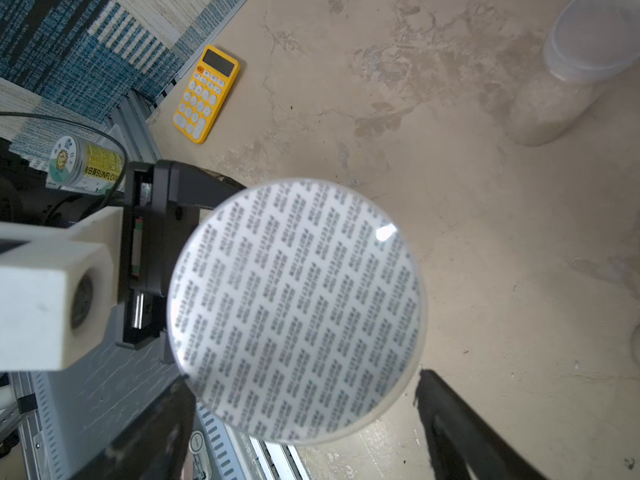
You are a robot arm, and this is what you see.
Along the camera's viewing axis, the spot at pixel x=1, y=42 is 381 mm out.
Measured from the camera, the farther of the spot at pixel x=559, y=188 and the spot at pixel x=67, y=454 is the spot at pixel x=67, y=454.
Measured from the camera, the spot at pixel x=577, y=208 is 276 mm away.
The spot at pixel x=612, y=230 is at a depth of 266 mm.
Along the camera's viewing axis, the spot at pixel x=397, y=39 is 354 mm out.
Measured in 3D, the distance from the spot at pixel x=559, y=188 to the spot at pixel x=612, y=230 is 55 mm.
Seen from the camera, the spot at pixel x=353, y=103 lies at a depth of 366 mm.
